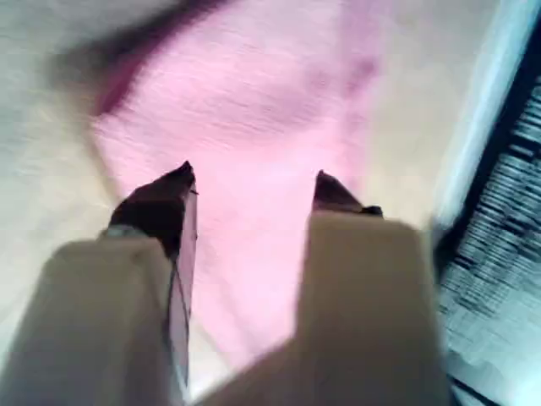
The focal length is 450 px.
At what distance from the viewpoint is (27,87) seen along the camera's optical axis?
11.0 centimetres

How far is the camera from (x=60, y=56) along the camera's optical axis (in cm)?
11.3

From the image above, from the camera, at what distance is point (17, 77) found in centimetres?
10.7

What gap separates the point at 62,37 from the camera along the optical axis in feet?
0.362

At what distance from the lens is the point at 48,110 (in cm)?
11.8

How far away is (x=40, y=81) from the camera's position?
0.368 ft

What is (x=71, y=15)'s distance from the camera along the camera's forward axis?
0.109m

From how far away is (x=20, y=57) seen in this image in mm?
105

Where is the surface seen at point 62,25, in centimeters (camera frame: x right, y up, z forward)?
(-4.7, 4.5, 10.9)

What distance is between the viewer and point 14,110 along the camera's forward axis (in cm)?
11.1
